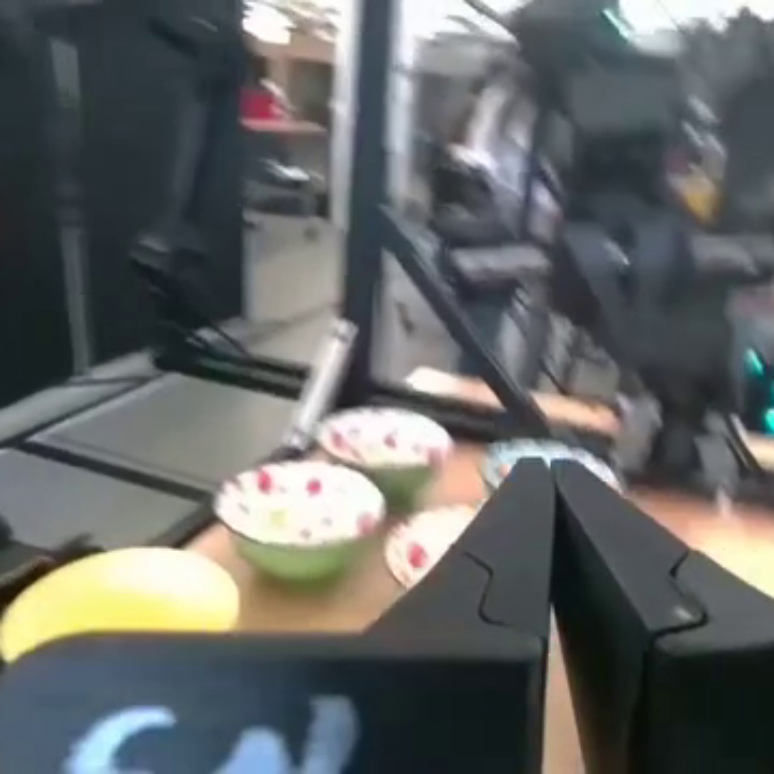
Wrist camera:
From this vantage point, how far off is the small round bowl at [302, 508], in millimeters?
About 569 mm from the camera.

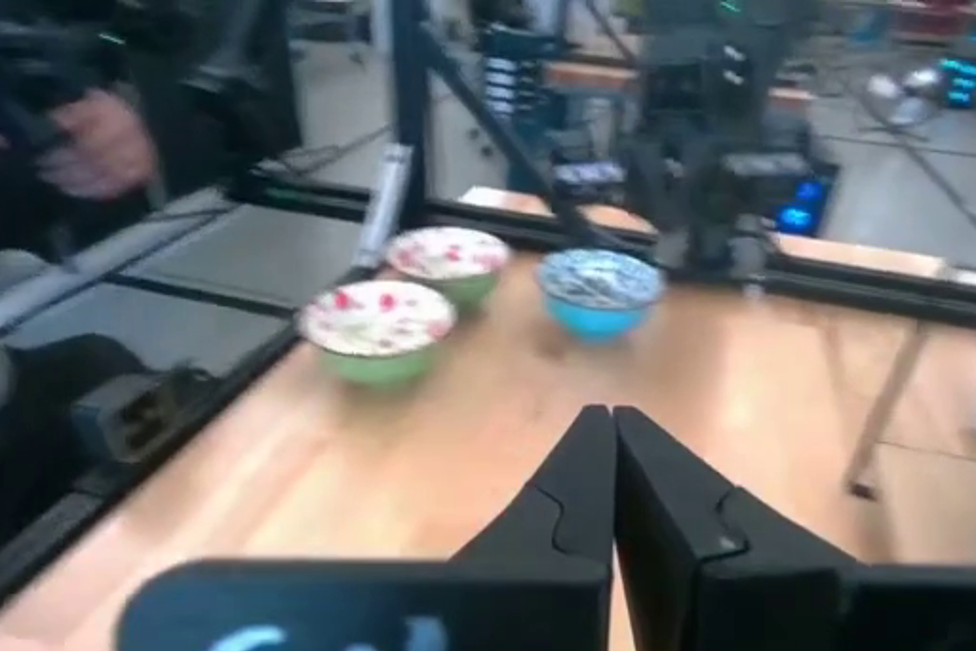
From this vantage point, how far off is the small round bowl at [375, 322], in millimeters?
About 598 mm from the camera.

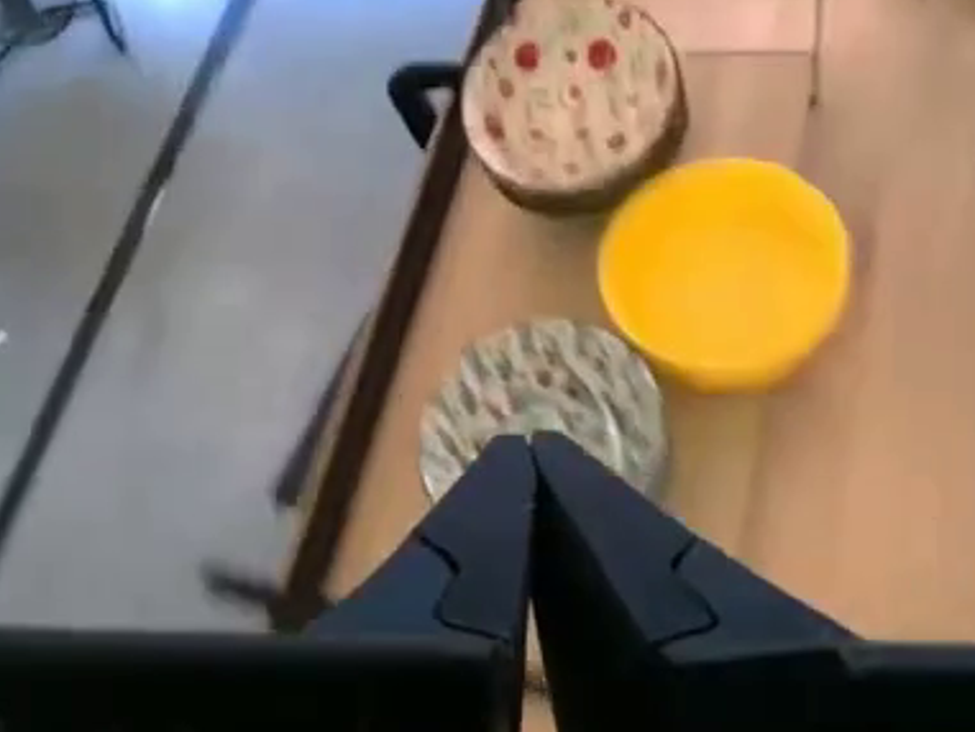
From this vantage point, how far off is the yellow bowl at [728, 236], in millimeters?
About 425 mm from the camera.

